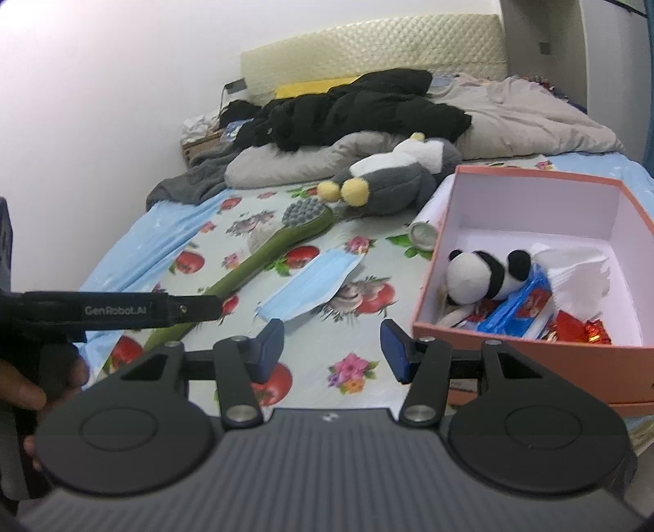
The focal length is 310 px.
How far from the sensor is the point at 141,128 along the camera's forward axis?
144.6cm

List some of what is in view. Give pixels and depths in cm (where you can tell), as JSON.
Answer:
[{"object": "white spray can", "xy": [425, 233], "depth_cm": 47.3}, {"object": "panda plush", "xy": [482, 271], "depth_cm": 30.9}, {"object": "orange box", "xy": [510, 339]}, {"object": "long green brush", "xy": [269, 254], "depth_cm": 55.3}, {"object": "blue face mask", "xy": [310, 286], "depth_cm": 47.9}, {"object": "grey penguin plush", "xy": [392, 180], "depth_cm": 51.3}]

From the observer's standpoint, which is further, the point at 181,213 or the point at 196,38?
the point at 196,38

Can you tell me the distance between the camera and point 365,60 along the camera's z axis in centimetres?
170.0

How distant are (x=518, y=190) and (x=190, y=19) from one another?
7.922 feet

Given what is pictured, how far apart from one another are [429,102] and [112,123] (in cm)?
159.4

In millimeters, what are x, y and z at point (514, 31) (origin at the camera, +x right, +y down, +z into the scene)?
(1240, -1511, 1354)

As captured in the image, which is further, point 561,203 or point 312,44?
point 312,44

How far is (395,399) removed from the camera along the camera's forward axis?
293 mm

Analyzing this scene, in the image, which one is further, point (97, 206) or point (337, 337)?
point (97, 206)

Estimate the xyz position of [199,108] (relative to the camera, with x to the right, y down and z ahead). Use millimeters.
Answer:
(-958, -1060, 1874)

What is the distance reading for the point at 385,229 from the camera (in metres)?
0.562

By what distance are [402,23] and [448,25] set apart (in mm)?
303

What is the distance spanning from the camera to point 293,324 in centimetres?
42.2

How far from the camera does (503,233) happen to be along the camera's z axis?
1.526 feet

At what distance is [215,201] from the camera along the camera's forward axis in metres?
0.865

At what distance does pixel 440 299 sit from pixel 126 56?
2.019m

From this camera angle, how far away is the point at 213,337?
0.427 meters
